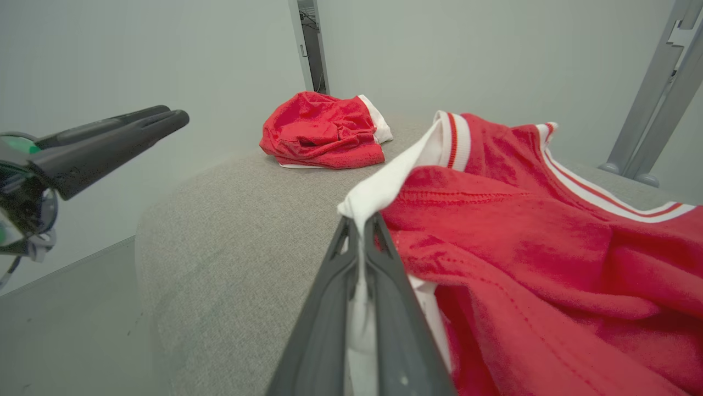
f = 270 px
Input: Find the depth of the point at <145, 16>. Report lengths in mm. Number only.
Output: 596
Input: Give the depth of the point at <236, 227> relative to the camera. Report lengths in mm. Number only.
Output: 308
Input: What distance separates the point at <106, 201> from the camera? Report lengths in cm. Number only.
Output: 69.4
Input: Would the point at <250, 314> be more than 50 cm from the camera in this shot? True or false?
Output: false
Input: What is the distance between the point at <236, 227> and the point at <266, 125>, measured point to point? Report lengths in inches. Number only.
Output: 6.5
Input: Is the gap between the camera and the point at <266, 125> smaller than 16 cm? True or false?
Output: false
